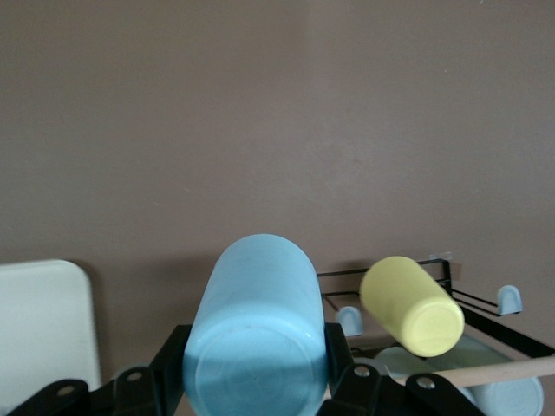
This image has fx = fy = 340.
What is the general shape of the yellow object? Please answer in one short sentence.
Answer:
The yellow object is roughly cylindrical with a rounded edge.
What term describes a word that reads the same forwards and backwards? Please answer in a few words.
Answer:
A palindrome
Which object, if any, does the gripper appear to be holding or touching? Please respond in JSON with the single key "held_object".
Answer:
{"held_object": "light blue cup"}
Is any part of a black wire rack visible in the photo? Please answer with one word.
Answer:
Yes
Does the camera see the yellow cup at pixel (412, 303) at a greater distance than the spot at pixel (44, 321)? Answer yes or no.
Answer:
no
